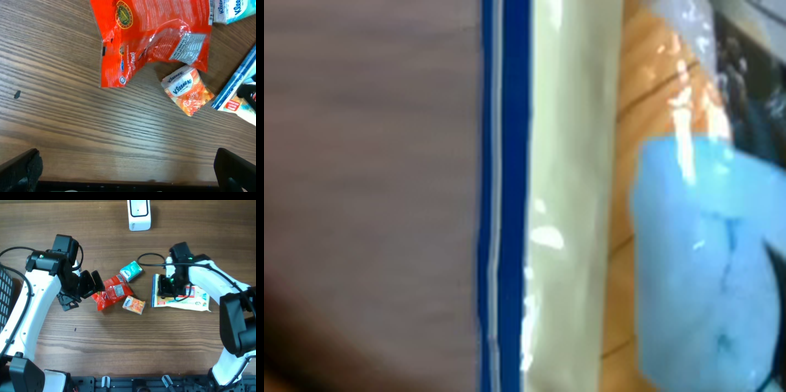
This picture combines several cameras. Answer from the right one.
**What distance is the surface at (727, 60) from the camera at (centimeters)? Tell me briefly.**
I'd estimate 7.2 cm.

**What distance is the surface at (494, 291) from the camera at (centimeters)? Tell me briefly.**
I'd estimate 11.7 cm.

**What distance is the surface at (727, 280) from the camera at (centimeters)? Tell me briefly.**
I'd estimate 7.9 cm.

